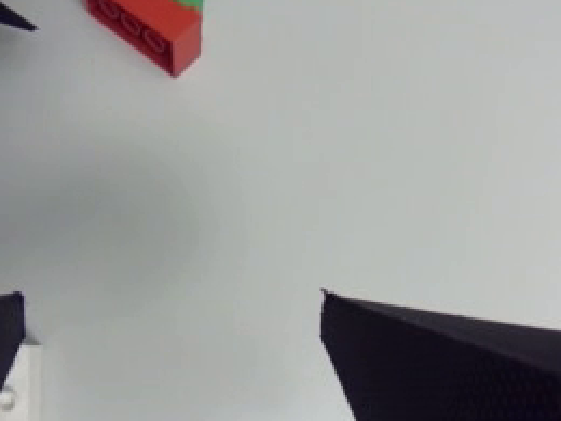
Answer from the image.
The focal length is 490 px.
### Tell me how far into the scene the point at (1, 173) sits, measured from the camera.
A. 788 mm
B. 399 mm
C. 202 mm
C

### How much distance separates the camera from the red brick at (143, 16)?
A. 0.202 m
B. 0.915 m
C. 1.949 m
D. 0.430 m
A

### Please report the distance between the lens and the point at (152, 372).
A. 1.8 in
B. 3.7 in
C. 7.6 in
C

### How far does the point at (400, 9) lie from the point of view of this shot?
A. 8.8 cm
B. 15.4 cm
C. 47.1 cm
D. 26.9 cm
D

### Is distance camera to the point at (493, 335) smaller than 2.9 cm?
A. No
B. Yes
A

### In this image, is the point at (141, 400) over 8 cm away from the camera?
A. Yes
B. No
A

